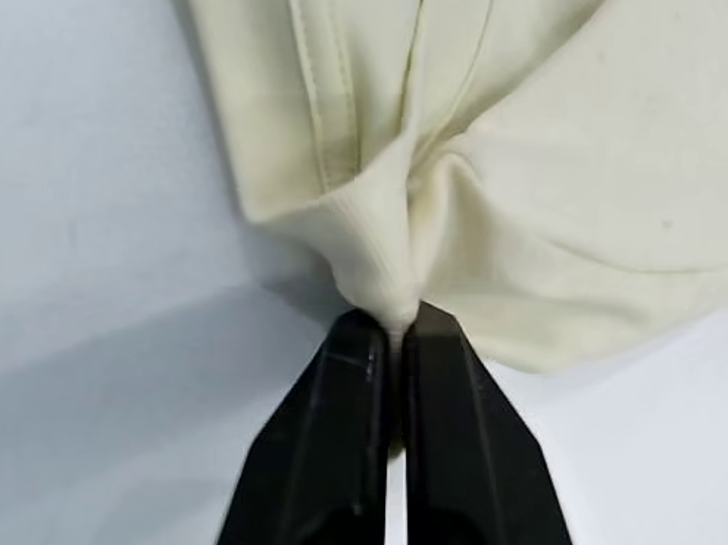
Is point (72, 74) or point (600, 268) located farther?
point (600, 268)

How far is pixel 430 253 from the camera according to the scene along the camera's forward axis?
89 mm

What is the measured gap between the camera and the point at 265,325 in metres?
0.090

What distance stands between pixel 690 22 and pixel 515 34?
5.2 cm

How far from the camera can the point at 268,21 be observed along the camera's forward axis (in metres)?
0.076

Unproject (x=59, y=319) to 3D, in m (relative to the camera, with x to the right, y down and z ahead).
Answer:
(-0.051, 0.008, 0.079)

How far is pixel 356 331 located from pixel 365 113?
40 millimetres

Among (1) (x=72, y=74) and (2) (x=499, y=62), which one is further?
(2) (x=499, y=62)

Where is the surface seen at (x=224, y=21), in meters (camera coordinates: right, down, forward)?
(-0.022, -0.040, 0.074)

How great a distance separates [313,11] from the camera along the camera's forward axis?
0.076m

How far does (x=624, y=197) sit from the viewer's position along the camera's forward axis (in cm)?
10.5

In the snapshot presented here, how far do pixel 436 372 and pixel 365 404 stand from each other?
1.2 cm

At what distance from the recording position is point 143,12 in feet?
0.243

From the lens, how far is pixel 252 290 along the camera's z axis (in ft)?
0.287

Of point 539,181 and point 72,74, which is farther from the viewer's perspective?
point 539,181

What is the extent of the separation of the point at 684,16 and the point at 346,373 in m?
0.120

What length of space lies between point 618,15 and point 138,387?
129mm

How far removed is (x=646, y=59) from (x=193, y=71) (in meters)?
0.101

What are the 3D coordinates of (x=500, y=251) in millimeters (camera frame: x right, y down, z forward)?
(28, -4, 91)

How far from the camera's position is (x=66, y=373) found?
8.1 cm

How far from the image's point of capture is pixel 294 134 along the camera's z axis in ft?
0.266
